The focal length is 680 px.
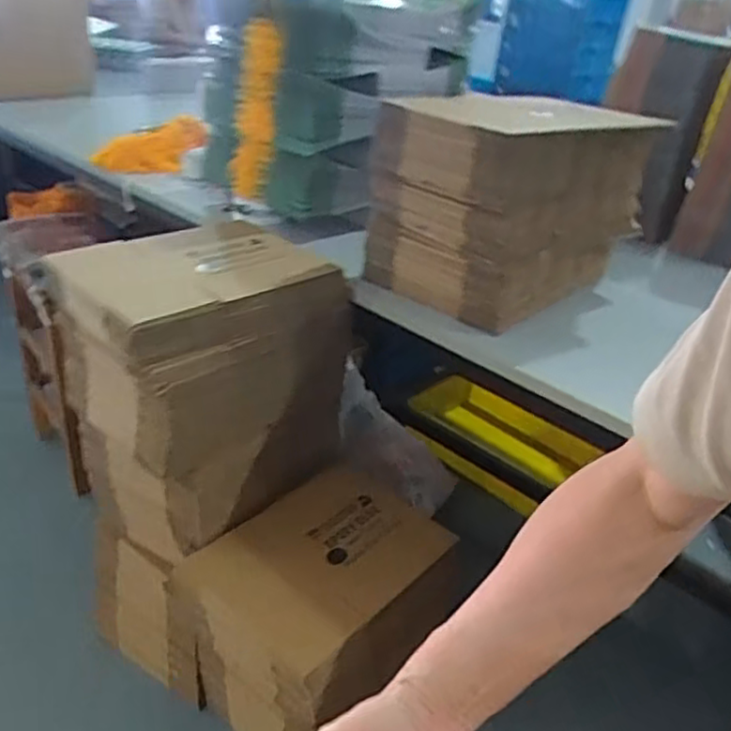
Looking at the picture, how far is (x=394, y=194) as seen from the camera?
1128 mm

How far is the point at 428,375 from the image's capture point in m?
2.104

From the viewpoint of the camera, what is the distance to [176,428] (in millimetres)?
1022

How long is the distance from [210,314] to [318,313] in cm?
20.9

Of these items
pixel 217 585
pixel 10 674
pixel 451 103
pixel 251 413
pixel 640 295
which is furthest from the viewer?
pixel 10 674

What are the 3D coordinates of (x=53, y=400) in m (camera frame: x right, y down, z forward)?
(-0.781, 0.087, 1.685)

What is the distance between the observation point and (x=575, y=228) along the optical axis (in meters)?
1.141

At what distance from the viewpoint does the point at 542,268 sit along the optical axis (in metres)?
1.110

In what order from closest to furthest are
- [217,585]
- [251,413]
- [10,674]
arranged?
1. [217,585]
2. [251,413]
3. [10,674]

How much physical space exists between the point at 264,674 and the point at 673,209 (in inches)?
48.69

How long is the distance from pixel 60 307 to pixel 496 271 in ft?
2.302

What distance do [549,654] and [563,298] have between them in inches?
32.49

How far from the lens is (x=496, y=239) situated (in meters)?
1.061

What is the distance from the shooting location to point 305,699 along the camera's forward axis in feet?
3.303

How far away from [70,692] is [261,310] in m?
1.294

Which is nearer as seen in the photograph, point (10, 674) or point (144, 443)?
point (144, 443)

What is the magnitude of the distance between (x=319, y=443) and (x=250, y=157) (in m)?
0.602

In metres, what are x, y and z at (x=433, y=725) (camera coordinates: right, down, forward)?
(0.041, 0.219, 0.407)

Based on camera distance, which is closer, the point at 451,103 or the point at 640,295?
the point at 640,295

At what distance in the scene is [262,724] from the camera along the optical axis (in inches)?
45.82

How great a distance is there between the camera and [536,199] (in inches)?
42.07

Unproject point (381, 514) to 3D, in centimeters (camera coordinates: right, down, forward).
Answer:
(2.9, 27.4, 123.8)

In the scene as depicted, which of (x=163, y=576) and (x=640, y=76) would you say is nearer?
(x=163, y=576)
